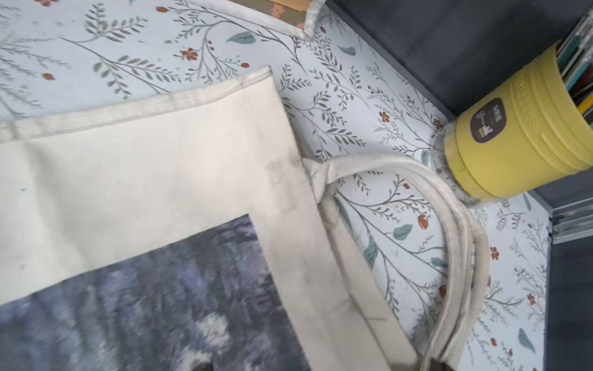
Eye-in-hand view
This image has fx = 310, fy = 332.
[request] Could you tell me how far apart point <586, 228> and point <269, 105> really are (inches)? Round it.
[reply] 21
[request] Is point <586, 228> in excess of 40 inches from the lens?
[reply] Nope
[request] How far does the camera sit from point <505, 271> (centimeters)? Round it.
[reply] 36
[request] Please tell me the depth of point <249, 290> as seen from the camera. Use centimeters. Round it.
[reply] 22
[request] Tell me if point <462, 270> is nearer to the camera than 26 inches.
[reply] Yep
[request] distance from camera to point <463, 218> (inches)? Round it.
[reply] 13
